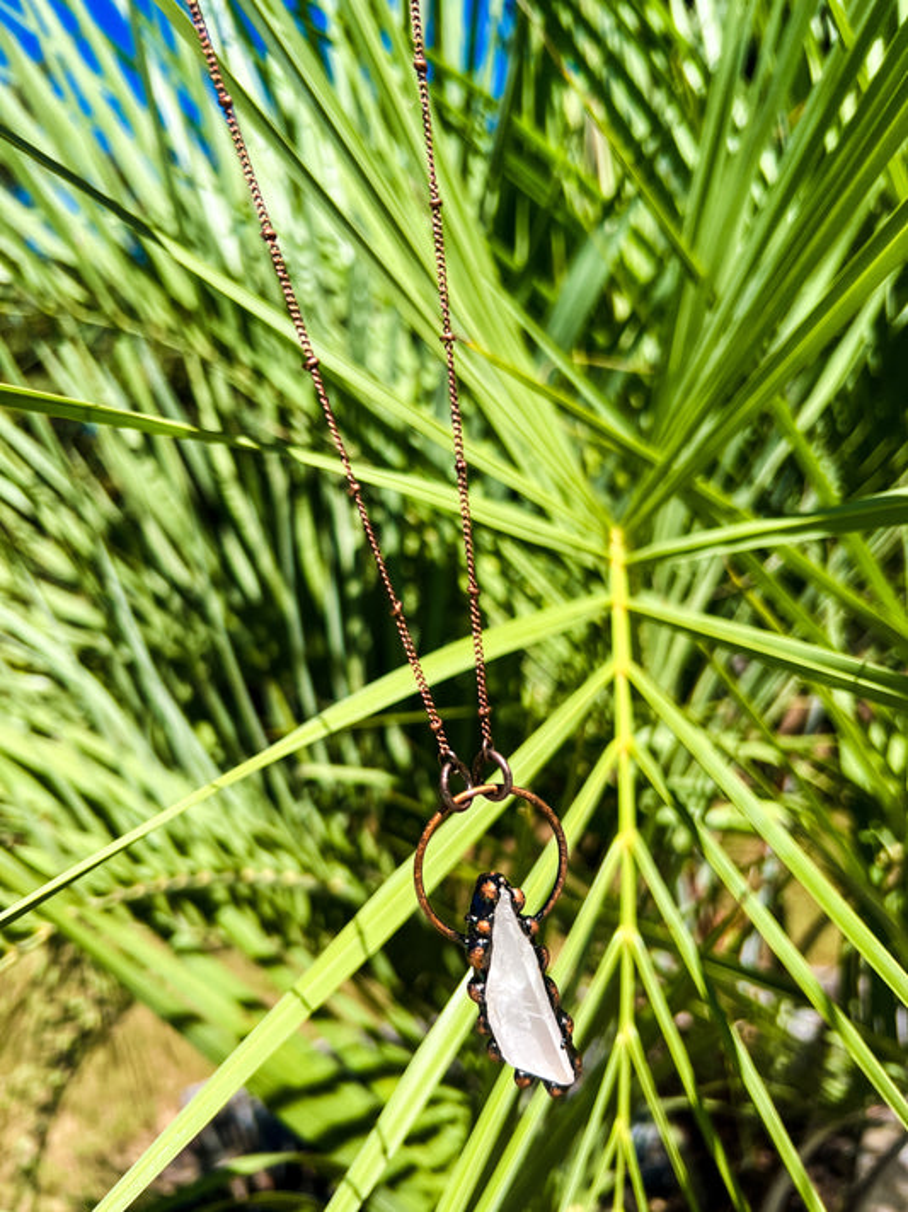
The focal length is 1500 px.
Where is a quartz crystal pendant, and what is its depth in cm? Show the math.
Position in the image: (517, 989)
Edges: (481, 877), (551, 1093)
Size in pixels = √((551 - 481)² + (1093 - 877)²) = 227 px
Real size ≈ 3.7 cm
Distance from the camera = focal length · real size / size in pixels = 1500 · 3.7 / 227 = 24.4 cm
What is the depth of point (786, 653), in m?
0.253
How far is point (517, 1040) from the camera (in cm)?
24.0
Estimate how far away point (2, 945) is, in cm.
29.4
